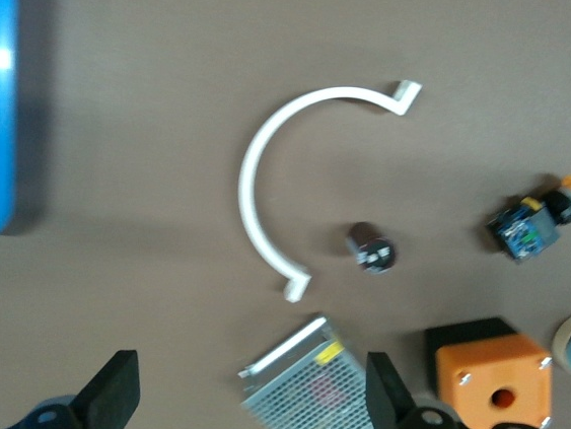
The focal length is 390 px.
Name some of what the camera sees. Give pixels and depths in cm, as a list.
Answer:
- capacitor (372, 249): 29.6 cm

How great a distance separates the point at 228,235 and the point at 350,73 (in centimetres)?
16.5

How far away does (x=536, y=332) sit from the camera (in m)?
0.37

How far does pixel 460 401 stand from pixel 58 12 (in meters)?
0.44

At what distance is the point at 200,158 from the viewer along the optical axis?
1.051 feet

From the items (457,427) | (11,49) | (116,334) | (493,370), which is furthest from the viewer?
(116,334)

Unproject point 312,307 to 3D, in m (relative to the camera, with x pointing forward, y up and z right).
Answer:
(0.355, -0.085, 0.025)

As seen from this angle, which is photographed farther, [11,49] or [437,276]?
[437,276]

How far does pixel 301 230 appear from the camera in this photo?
0.34 metres

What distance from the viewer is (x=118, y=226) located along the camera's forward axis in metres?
0.33

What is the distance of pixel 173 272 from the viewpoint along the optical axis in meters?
0.34

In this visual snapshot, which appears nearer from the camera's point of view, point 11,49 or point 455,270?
point 11,49

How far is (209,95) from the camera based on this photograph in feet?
1.02

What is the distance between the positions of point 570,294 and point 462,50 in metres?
0.24

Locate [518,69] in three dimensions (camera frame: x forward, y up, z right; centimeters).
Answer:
(31.9, 11.6, 18.6)

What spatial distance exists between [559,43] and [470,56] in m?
0.07

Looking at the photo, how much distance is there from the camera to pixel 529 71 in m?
0.32

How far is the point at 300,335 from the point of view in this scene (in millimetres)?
349
